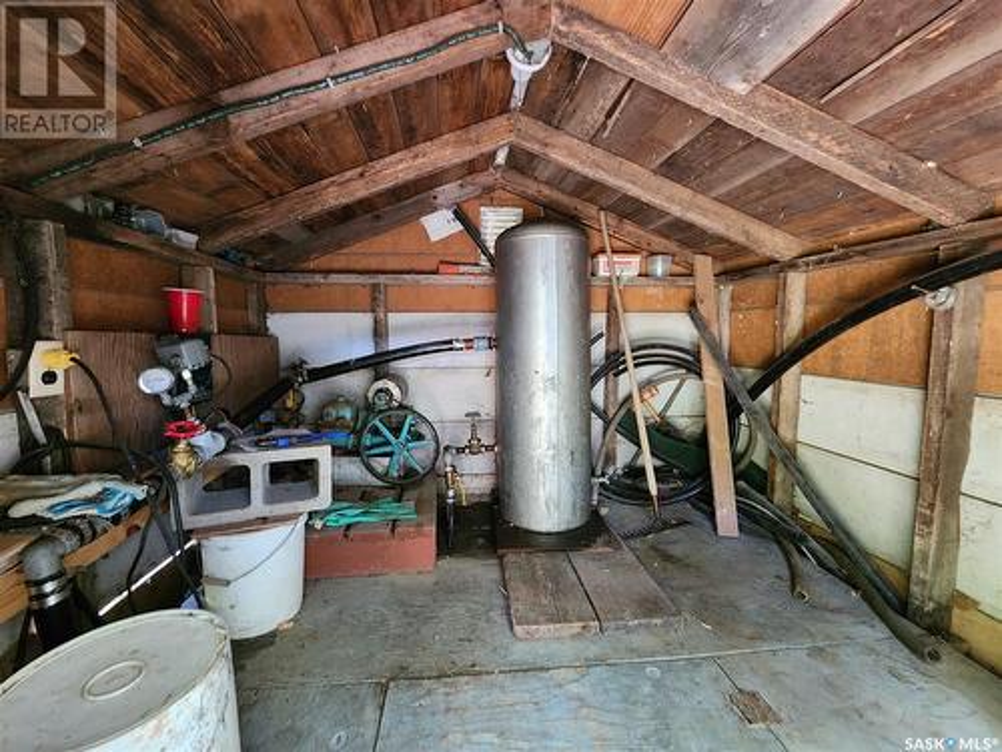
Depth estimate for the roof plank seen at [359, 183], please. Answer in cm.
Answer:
About 171 centimetres
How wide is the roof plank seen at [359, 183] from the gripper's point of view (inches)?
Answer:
About 3 inches
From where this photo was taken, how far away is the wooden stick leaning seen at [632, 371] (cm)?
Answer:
About 203 centimetres
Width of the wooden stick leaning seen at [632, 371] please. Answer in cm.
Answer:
About 3 centimetres
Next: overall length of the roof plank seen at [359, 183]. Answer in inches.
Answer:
About 44 inches
